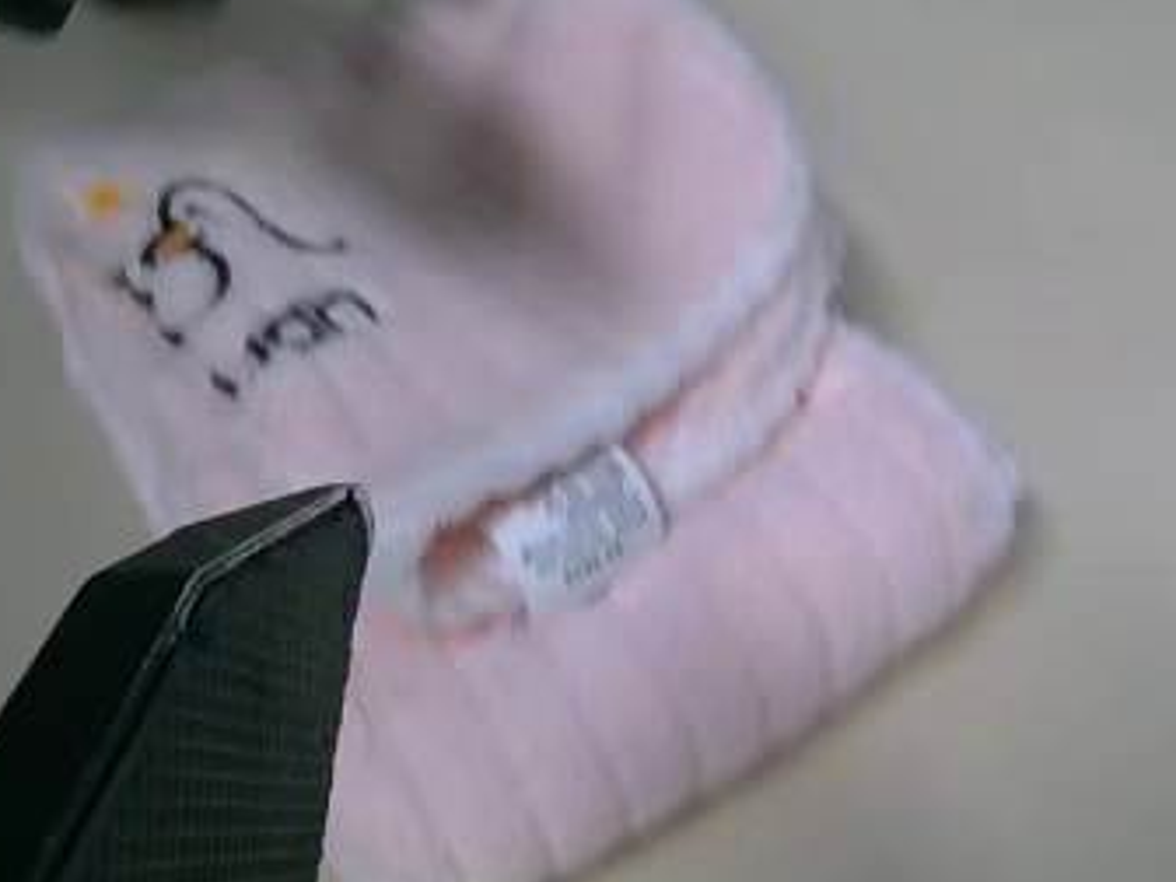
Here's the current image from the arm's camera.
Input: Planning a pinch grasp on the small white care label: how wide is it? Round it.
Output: 2 centimeters
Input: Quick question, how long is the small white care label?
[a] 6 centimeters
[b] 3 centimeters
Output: [b]
